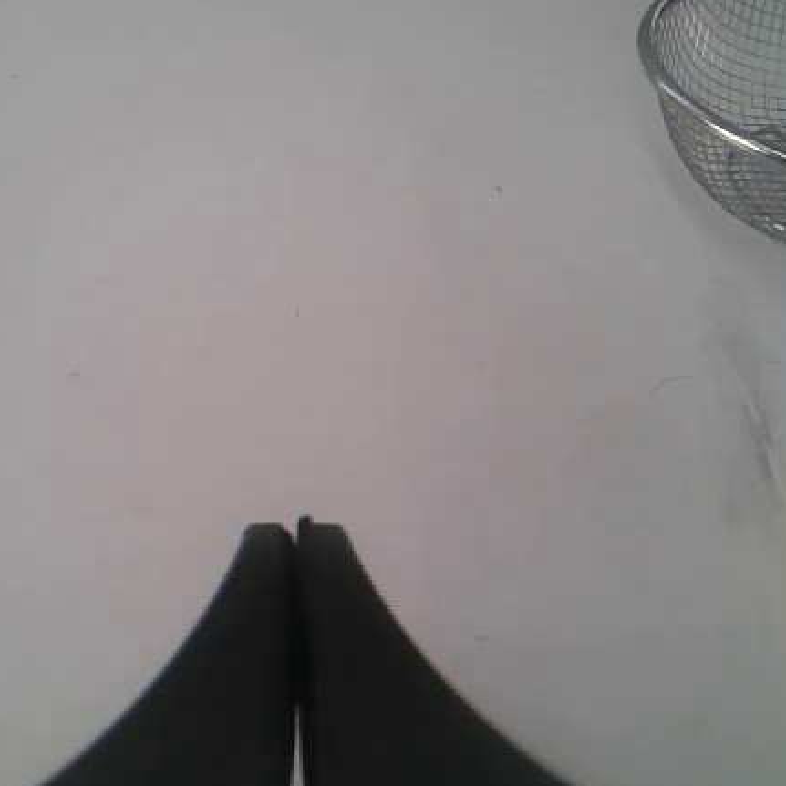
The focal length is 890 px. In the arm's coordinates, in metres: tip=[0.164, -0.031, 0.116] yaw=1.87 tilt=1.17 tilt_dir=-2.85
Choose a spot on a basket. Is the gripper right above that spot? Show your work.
Basket: at (755, 44)
Where the gripper would land: below the image
Offset right in the image: about 0.219 m
Offset up in the image: about 0.340 m
Image right, in the arm's axes = (cos(yaw), sin(yaw)) = (cos(1.87), sin(1.87)) = (-0.295, 0.956)
Image up, in the arm's axes = (-sin(yaw), cos(yaw)) = (-0.956, -0.295)
Move = offset right * image right + offset up * image up = 0.219 * (-0.295, 0.956) + 0.340 * (-0.956, -0.295) = (-0.390, 0.109) m
Goal = tip + move = (0.164, -0.031) + (-0.390, 0.109) = (-0.226, 0.078) m
Distance to move = sqrt((-0.390)^2 + 0.109^2) = 0.405 m
Lined up (within 0.02 m)? 0.405 >= 0.02, so no
